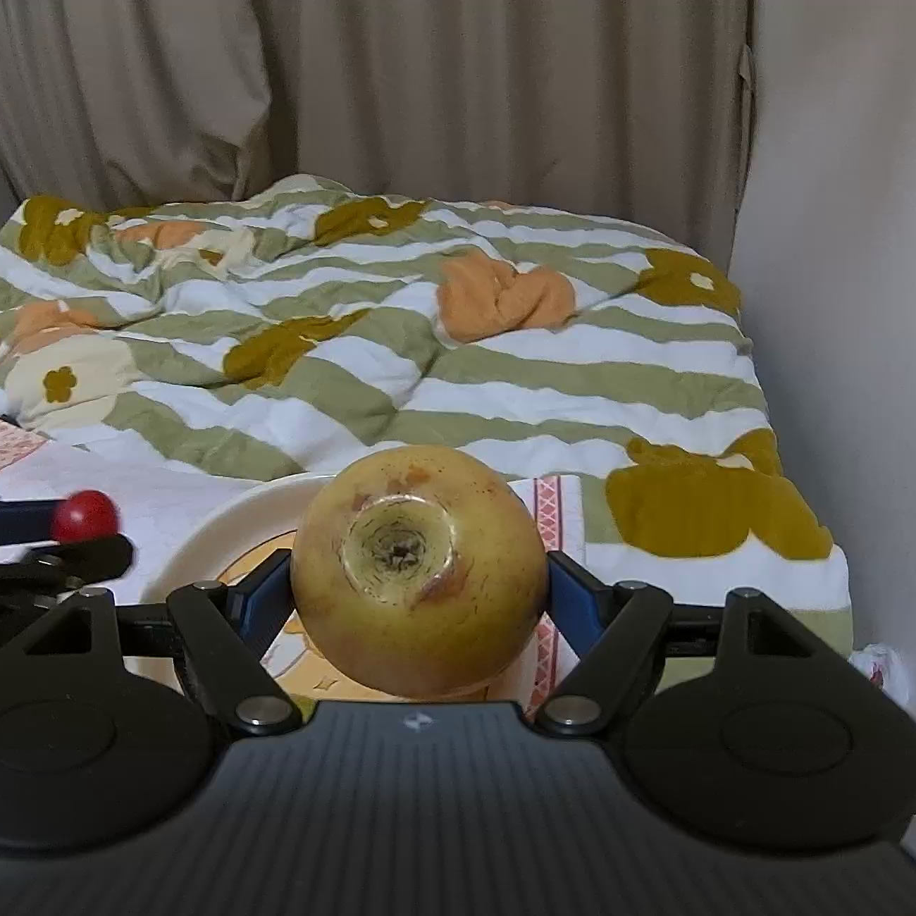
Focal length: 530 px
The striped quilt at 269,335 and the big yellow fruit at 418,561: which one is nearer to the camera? Pretty sure it's the big yellow fruit.
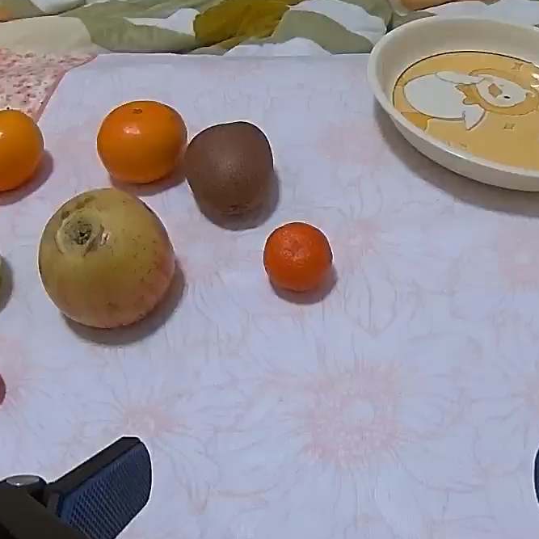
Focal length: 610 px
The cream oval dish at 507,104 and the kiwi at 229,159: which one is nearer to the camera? Pretty sure it's the kiwi.
